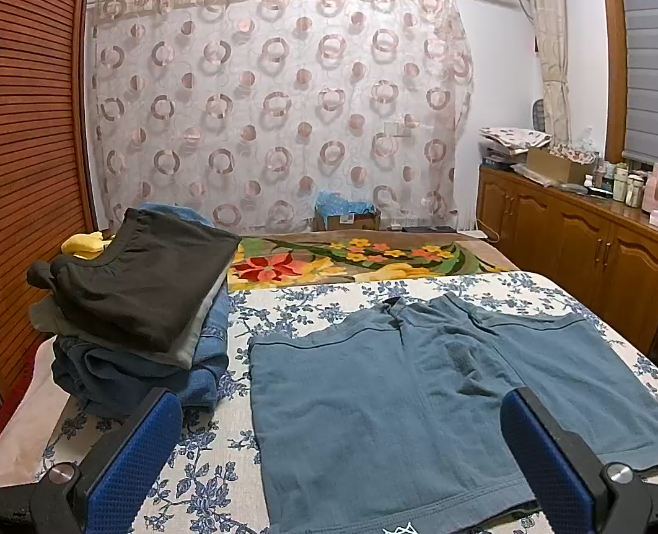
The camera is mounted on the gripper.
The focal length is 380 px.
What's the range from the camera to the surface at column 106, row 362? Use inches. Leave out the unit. 9.8
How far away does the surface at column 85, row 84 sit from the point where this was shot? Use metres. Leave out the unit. 1.668
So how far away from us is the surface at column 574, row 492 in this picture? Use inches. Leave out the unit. 2.2
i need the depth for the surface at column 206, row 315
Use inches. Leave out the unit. 12.2
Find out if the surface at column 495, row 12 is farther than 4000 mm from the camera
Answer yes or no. no
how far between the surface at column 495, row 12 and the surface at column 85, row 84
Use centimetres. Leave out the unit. 242.3
